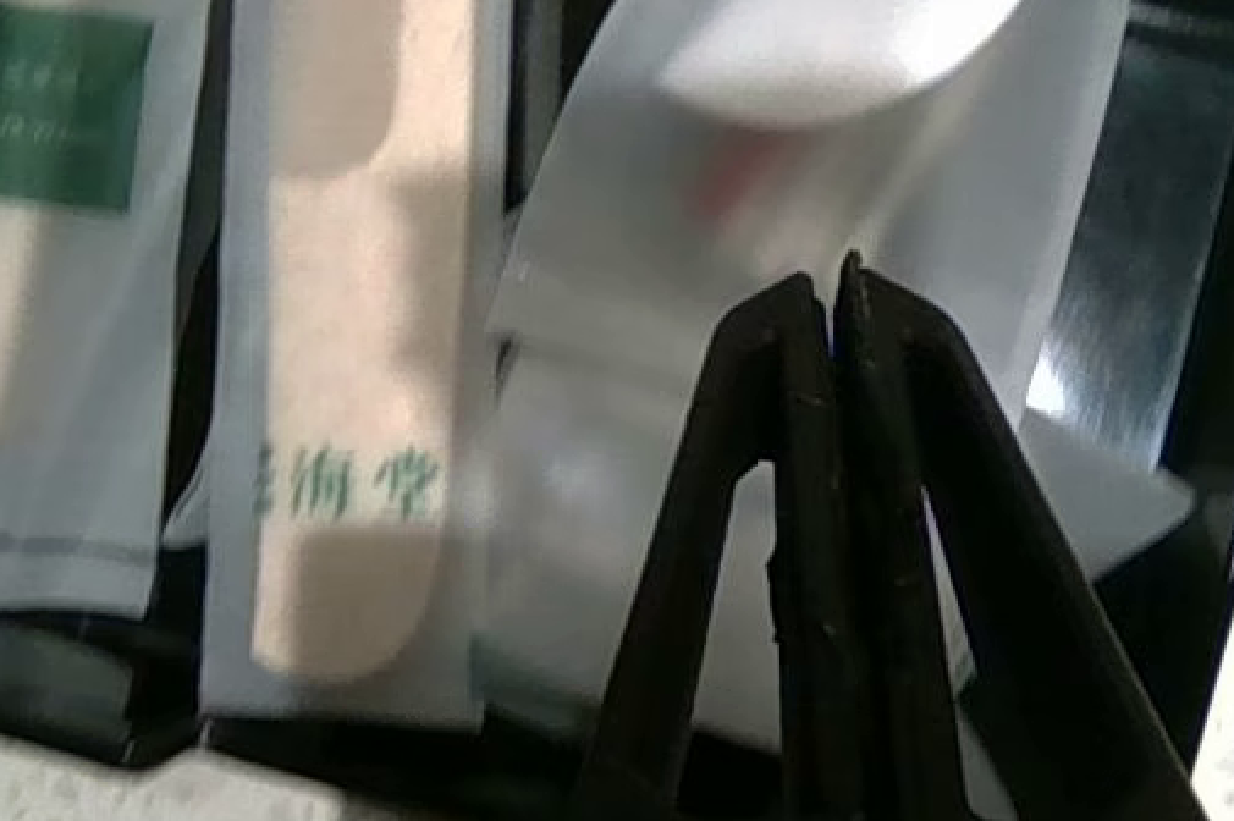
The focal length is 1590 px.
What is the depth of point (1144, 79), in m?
0.226
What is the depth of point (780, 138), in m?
0.193
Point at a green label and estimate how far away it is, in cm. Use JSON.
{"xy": [64, 57], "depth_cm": 22.4}
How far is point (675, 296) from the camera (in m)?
0.198
